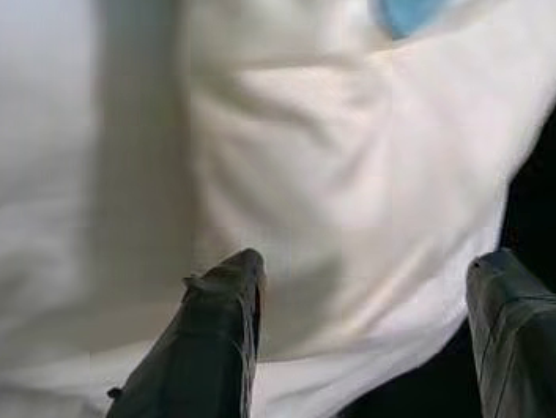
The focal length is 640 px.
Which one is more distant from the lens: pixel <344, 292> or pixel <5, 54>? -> pixel <344, 292>
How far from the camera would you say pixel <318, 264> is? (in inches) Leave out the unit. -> 5.8
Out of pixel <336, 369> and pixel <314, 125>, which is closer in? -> pixel <314, 125>
